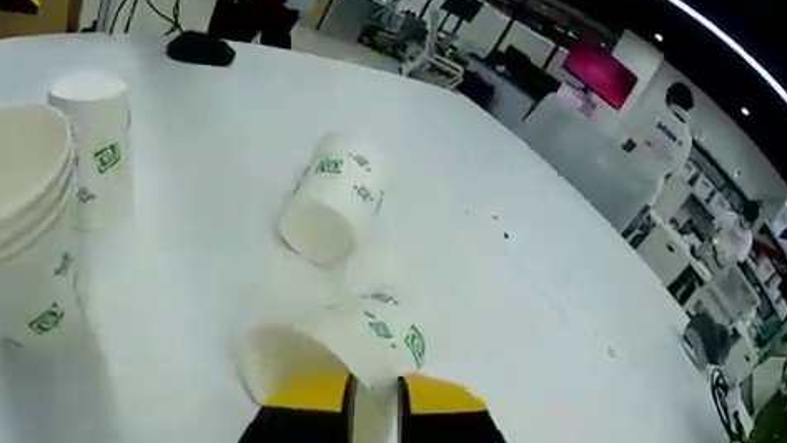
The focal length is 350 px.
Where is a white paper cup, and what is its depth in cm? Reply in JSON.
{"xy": [340, 194], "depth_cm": 21.9}
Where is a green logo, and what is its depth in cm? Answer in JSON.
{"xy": [107, 159], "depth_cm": 15.5}
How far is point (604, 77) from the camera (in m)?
2.200
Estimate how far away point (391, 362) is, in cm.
12.8
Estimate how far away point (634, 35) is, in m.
3.396
